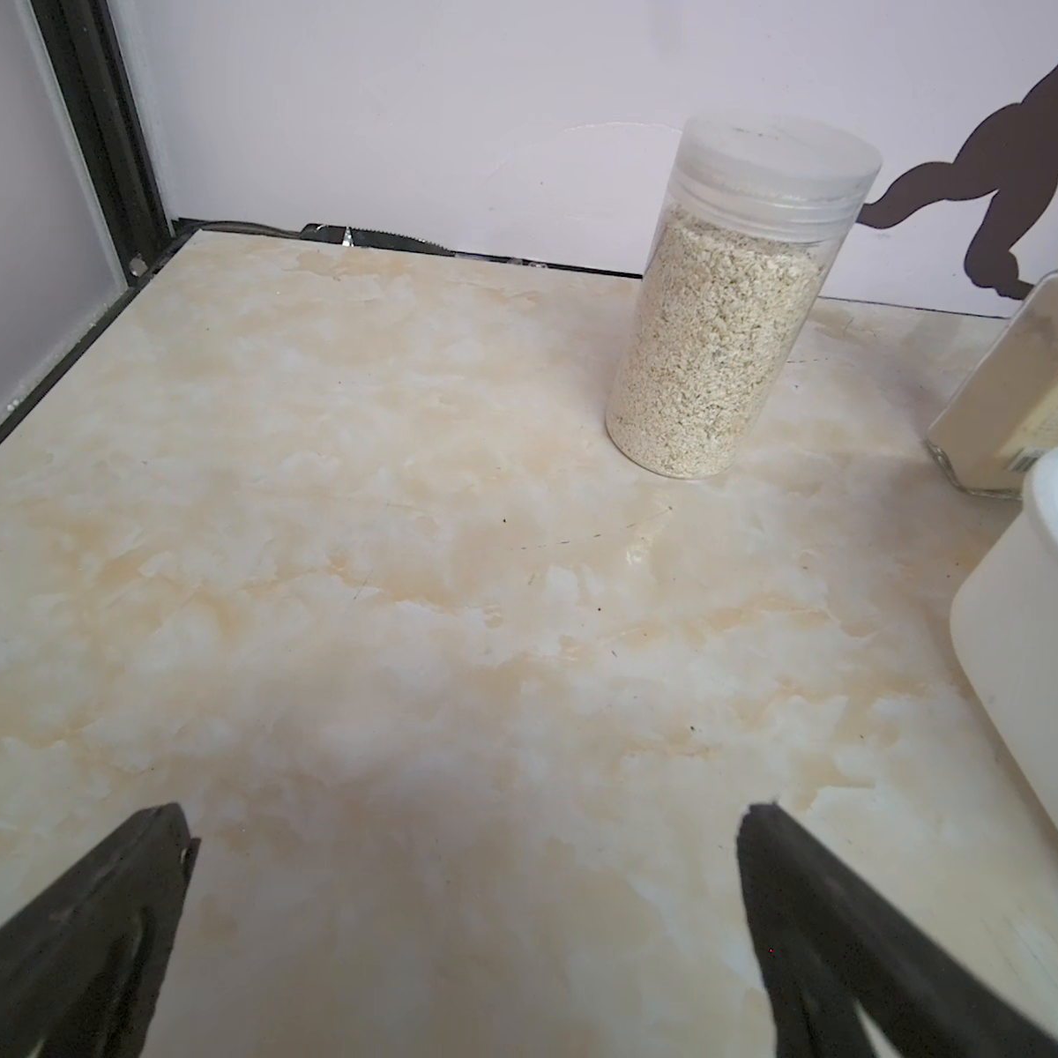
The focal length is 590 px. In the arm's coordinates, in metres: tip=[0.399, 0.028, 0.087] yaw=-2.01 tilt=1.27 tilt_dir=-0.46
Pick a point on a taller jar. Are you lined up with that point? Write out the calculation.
Taller jar: pixel (770, 185)
Where the gripper would land if lowered straight down: (433, 955)
Error right in the picture ≈ 0.101 m
Error up in the picture ≈ 0.168 m
Picture right, in the arm's axes = (cos(yaw), sin(yaw)) = (cos(-2.01), sin(-2.01)) = (-0.425, -0.905)
Picture up, in the arm's axes = (-sin(yaw), cos(yaw)) = (0.905, -0.425)
Move = error right · picture right + error up · picture up = 0.101 · (-0.425, -0.905) + 0.168 · (0.905, -0.425) = (0.109, -0.163) m
New position = tip + move = (0.399, 0.028) + (0.109, -0.163) = (0.508, -0.135) m
Length of the move = √(0.109² + (-0.163)²) = 0.196 m
Lined up (within 0.02 m)? 0.196 ≥ 0.02, so no
